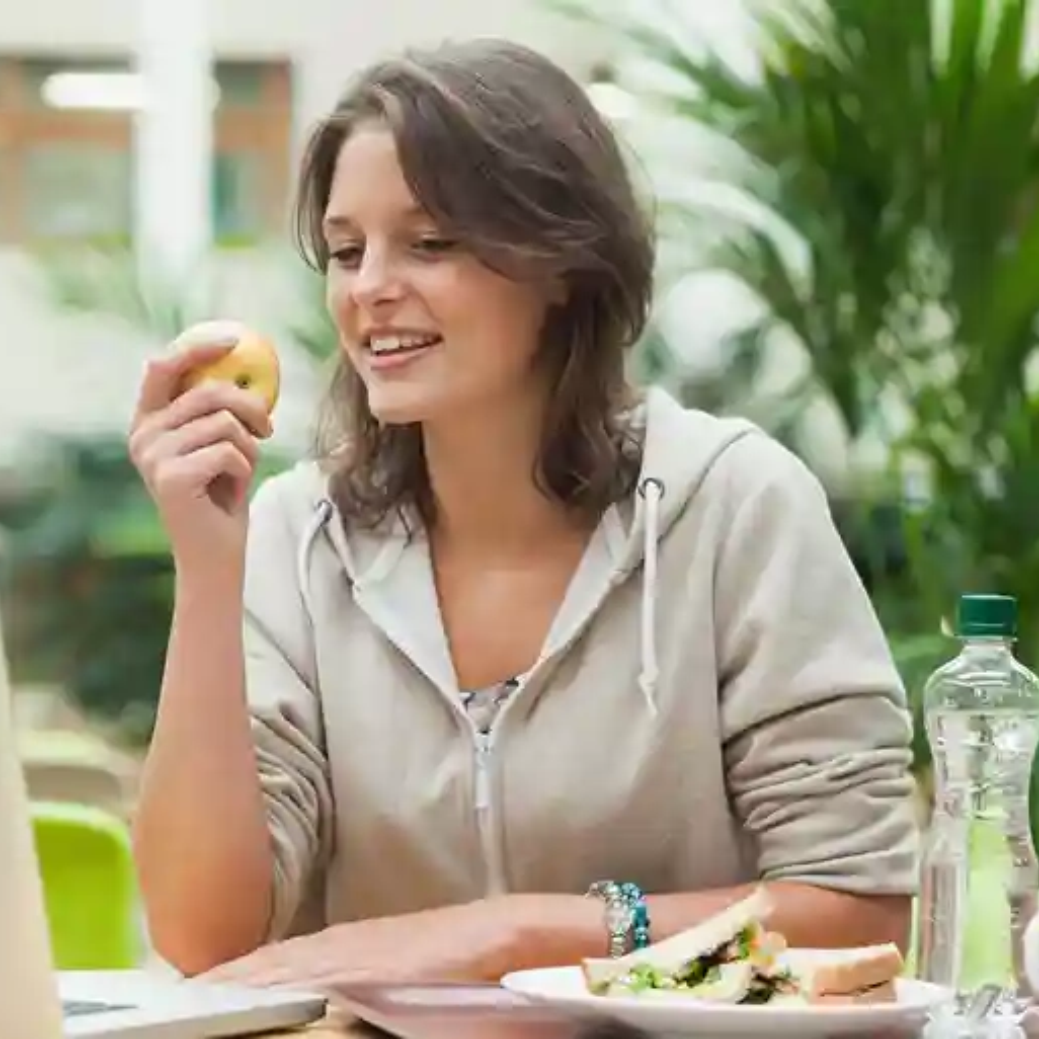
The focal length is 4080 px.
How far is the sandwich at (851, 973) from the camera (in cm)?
203.7
